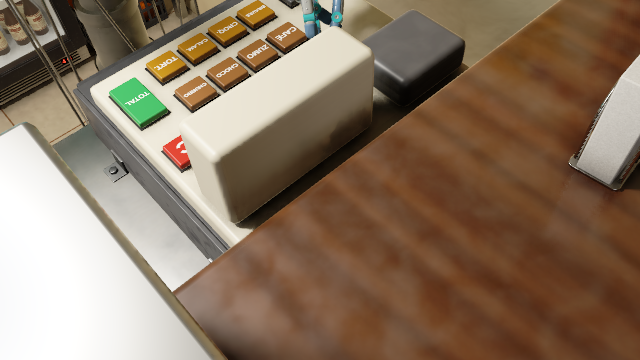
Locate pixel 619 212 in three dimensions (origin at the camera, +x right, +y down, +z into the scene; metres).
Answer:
(0.286, 0.031, 0.569)

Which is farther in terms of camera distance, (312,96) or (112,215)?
(112,215)

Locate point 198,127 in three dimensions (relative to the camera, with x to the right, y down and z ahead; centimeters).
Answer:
(-12.0, -5.2, 58.6)

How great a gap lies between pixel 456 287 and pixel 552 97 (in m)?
0.265

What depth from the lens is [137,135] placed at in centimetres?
75.1

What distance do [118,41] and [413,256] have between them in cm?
94.0

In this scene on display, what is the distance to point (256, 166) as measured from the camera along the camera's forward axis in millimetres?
614

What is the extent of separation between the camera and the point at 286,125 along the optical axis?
23.89 inches

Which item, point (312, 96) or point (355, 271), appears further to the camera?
point (312, 96)

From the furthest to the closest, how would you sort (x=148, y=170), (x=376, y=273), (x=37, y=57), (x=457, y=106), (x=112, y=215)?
1. (x=37, y=57)
2. (x=112, y=215)
3. (x=148, y=170)
4. (x=457, y=106)
5. (x=376, y=273)

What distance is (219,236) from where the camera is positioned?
27.48 inches

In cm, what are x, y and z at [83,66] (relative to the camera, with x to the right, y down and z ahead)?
(-93.8, -45.0, 236.0)

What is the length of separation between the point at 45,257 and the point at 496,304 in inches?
14.91

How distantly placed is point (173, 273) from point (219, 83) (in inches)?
10.21

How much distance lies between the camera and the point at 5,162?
0.312 metres

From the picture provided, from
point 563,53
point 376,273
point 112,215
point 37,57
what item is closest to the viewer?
point 376,273

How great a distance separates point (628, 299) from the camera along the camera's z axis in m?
0.517

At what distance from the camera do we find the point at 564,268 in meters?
0.537

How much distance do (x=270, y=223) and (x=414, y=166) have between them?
0.522ft

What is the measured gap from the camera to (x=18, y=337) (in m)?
0.255

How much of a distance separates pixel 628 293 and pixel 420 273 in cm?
18.0

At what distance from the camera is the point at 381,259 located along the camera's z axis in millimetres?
550

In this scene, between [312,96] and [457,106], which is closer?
[312,96]
